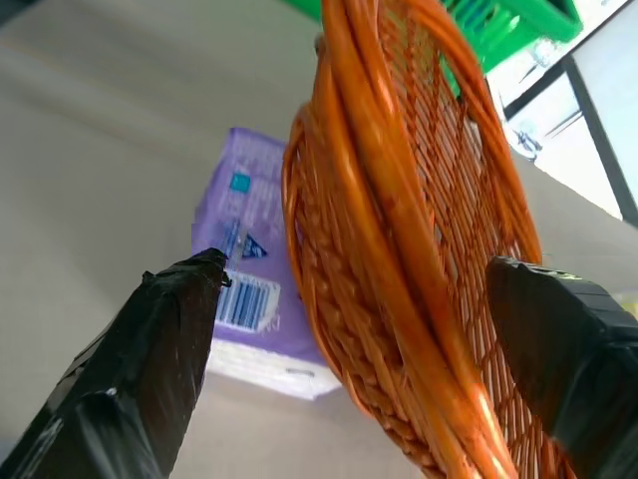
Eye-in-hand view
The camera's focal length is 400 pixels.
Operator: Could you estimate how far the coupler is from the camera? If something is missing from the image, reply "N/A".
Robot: N/A
Operator: If I drew a straight line from point (x=496, y=120) to the packet at (x=244, y=299), how long would it be? If something is missing from the image, reply "N/A".
Robot: Somewhere around 14.9 centimeters.
